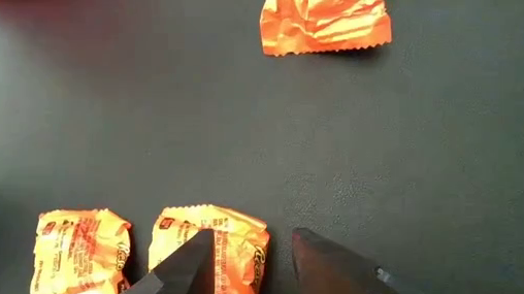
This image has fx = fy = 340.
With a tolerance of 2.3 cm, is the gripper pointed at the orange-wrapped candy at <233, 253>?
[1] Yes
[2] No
[1] Yes

